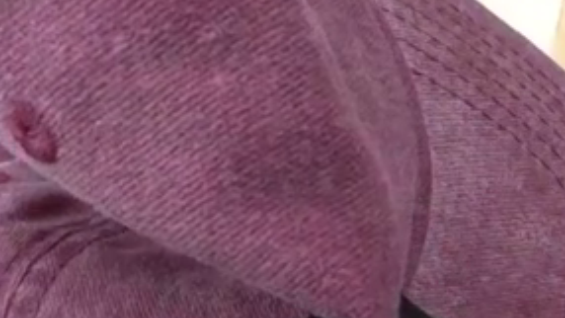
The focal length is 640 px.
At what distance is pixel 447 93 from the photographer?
4.85 inches

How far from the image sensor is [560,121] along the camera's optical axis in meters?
0.13

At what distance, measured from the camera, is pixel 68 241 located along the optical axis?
11.3 centimetres

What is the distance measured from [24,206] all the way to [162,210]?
43 mm

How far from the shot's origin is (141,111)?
8.7 cm

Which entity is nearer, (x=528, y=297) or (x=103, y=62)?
(x=103, y=62)

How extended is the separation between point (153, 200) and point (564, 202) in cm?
8.3

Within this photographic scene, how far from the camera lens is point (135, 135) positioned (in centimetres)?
8.7

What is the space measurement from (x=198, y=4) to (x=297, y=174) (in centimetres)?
2.6

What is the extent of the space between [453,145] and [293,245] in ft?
0.16

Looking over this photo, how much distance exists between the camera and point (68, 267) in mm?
111

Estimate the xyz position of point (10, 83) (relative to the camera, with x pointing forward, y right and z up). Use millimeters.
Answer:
(88, -36, 10)

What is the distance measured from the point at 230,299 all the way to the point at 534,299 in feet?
0.20

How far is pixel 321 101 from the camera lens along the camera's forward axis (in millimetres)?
88

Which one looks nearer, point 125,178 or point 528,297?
point 125,178

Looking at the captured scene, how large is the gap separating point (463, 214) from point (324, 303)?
46 millimetres

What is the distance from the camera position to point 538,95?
12.8cm

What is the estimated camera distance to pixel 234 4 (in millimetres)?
86

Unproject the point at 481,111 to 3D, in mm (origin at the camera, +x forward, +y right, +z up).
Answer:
(124, 39, 9)

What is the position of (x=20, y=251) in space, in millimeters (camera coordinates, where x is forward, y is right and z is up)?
(113, -46, -16)

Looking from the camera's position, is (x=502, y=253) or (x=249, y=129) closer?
(x=249, y=129)
